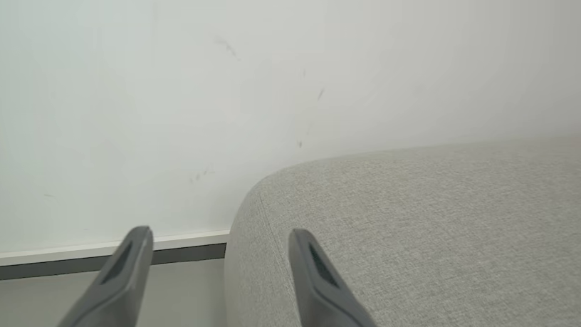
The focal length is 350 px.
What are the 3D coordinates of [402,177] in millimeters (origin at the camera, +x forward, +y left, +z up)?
(363, -106, -14)

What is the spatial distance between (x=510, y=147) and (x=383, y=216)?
196 millimetres

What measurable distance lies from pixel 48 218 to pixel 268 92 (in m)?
0.481

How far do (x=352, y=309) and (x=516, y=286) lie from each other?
0.206 meters

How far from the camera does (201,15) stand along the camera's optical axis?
1.779 feet

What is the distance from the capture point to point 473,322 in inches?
8.44

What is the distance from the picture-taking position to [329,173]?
15.17 inches

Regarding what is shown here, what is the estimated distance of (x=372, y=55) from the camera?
643 mm

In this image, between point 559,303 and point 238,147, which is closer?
point 559,303

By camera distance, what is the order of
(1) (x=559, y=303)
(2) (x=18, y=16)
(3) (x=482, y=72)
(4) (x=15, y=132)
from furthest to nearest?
1. (3) (x=482, y=72)
2. (4) (x=15, y=132)
3. (2) (x=18, y=16)
4. (1) (x=559, y=303)

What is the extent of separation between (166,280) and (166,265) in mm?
44

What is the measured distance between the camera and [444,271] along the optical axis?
25.0 cm

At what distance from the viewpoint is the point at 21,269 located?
62.2 cm

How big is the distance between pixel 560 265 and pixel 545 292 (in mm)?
30

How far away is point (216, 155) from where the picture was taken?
0.645m

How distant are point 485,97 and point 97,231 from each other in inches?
31.22

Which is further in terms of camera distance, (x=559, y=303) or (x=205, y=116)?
(x=205, y=116)

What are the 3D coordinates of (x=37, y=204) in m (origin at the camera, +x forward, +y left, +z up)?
(0.583, 0.476, -0.070)

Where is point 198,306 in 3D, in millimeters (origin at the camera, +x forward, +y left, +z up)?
(622, 174, -273)

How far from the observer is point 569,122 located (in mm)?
816

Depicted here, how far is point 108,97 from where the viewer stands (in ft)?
1.799

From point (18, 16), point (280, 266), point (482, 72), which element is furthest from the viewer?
point (482, 72)

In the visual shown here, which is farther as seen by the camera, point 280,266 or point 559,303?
point 280,266
